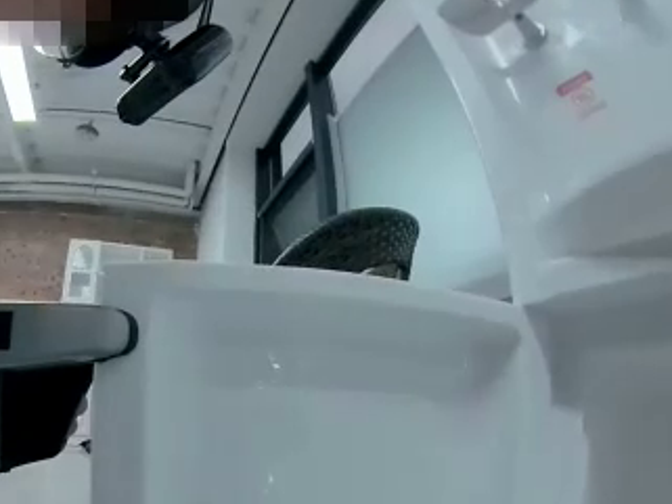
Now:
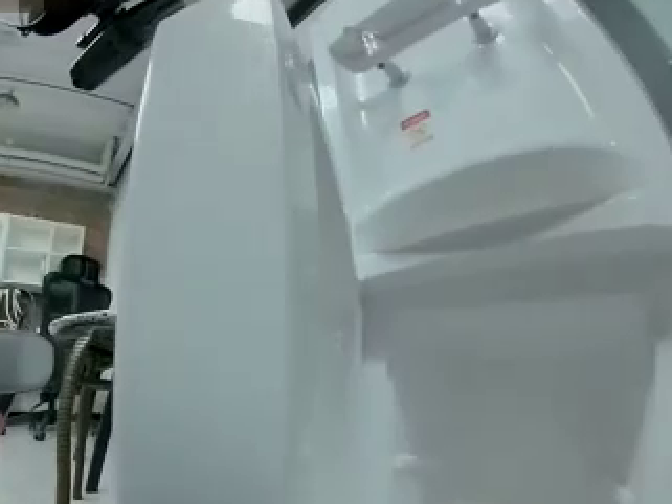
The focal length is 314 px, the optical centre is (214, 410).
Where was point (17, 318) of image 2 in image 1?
hidden
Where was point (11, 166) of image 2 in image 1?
[98, 195]
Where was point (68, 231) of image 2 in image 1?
[156, 254]
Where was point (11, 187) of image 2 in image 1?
[100, 215]
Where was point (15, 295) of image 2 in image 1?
hidden
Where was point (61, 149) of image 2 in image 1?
[145, 176]
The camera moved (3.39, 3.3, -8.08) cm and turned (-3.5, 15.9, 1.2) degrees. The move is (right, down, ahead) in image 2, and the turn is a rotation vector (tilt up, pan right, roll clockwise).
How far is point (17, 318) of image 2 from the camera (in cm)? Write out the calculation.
Same point in image 1: hidden, so can't triangulate
Estimated depth ≈ 220.0 cm
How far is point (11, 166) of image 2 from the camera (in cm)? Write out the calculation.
Same point in image 1: (98, 195)
Lens distortion: too large to triangulate
Estimated depth ≈ 231.6 cm
